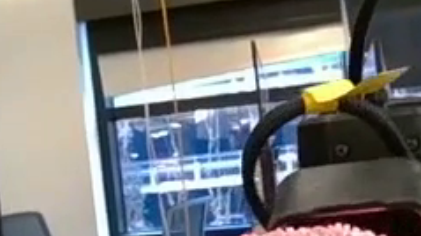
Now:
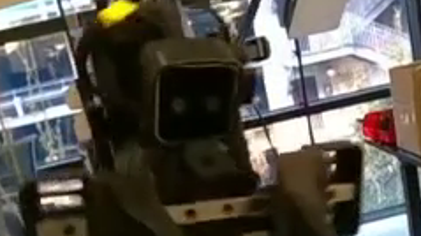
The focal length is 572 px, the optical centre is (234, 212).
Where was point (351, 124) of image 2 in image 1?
out of view
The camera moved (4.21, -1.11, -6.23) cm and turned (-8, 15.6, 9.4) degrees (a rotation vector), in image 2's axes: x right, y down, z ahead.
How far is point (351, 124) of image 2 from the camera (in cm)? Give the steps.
In image 1: out of view, so can't triangulate
Depth ~ 367.7 cm
